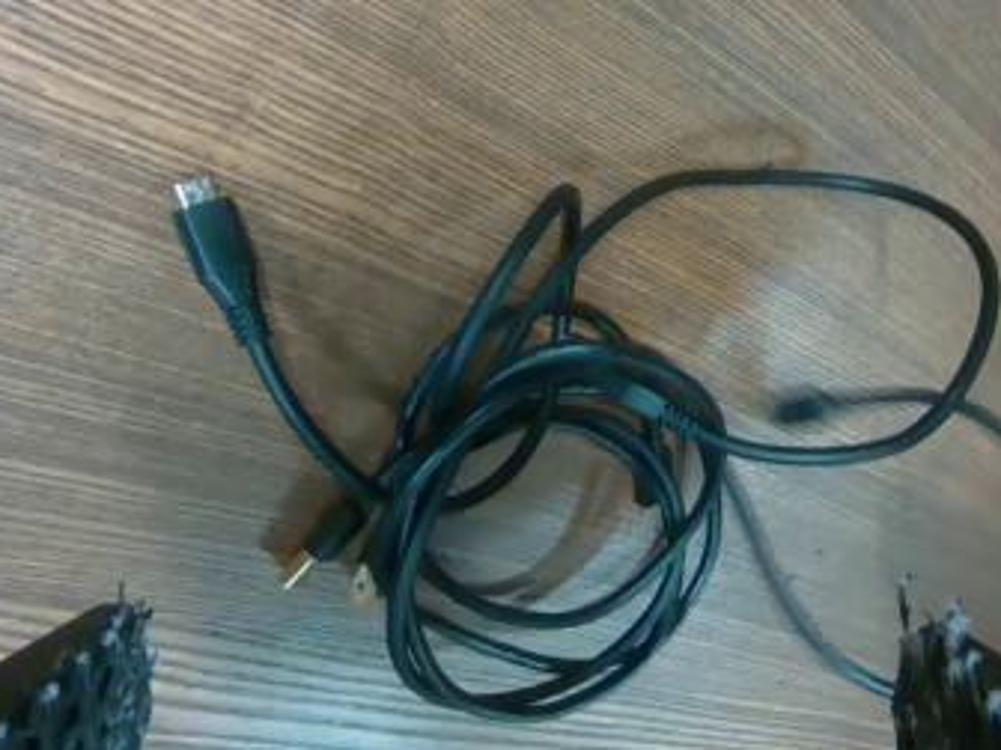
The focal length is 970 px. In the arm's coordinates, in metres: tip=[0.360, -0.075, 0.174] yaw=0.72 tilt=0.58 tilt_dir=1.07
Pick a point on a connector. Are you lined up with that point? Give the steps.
Connector: at (210, 218)
Spot straight below the gripper: (157, 286)
Gap right in the image ≈ 0.014 m
Gap up in the image ≈ 0.017 m
Image right, in the arm's axes = (cos(yaw), sin(yaw)) = (cos(0.72), sin(0.72)) = (0.752, 0.659)
Image up, in the arm's axes = (-sin(yaw), cos(yaw)) = (-0.659, 0.752)
Move = gap right × image right + gap up × image up = 0.014 × (0.752, 0.659) + 0.017 × (-0.659, 0.752) = (-0.001, 0.022) m
Target = tip + move = (0.360, -0.075) + (-0.001, 0.022) = (0.359, -0.053) m
Distance to move = √((-0.001)² + 0.022²) = 0.022 m
Lined up (within 0.02 m)? 0.022 ≥ 0.02, so no
